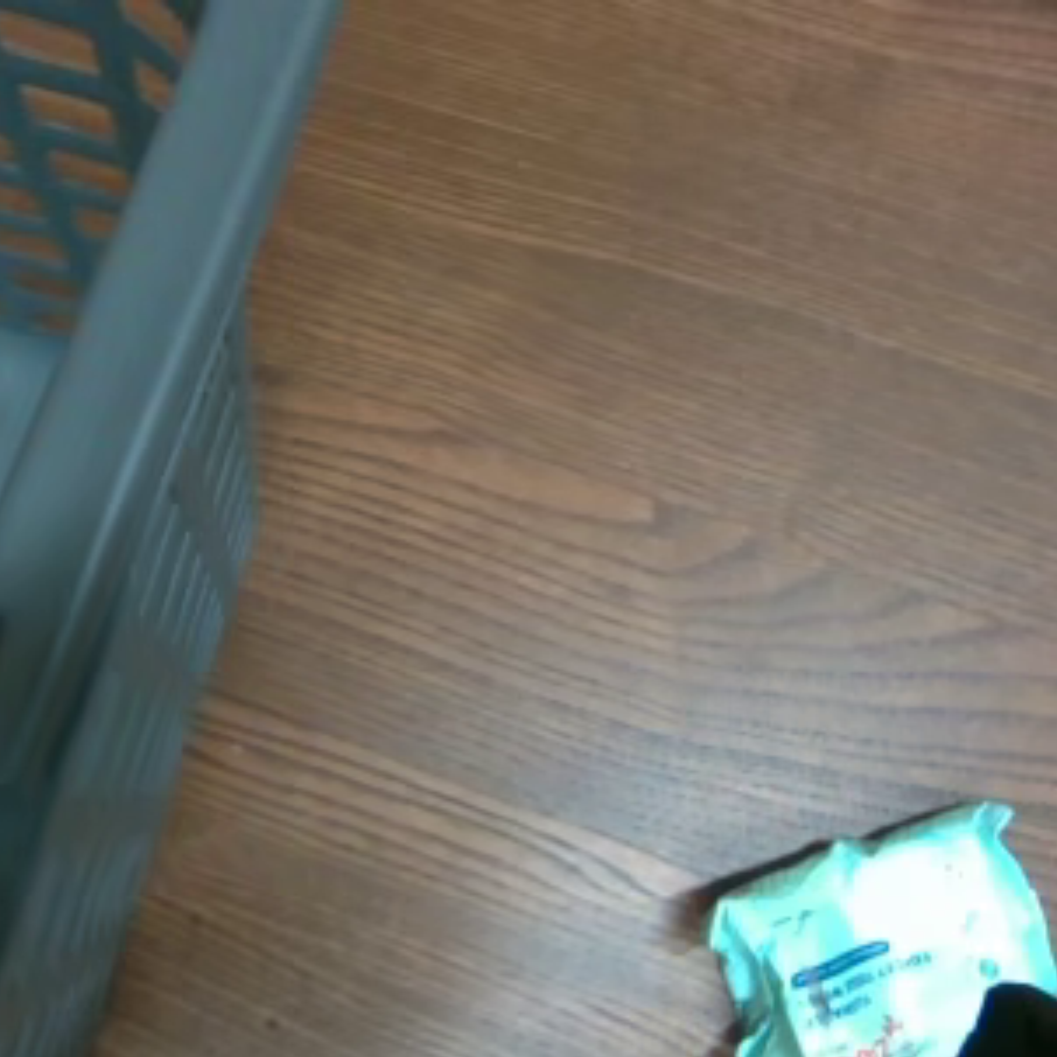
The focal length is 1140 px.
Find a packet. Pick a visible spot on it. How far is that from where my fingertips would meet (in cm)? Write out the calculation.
Where the fingertips would meet: at (397, 1036), depth ≈ 9.5 cm
Packet: at (869, 943), depth ≈ 36.6 cm
Ahead = object depth - fingertip depth = 36.6 - 9.5 = 27.1 cm
Right of the fingertips ≈ 14.9 cm
Down from the fingertips ≈ 6.6 cm
Straight-line distance = √(ahead² + right² + down²) = √(27.1² + 14.9² + 6.6²) = 31.6 cm
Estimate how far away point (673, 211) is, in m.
0.438
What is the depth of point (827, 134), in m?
0.443
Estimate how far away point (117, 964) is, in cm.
39.1
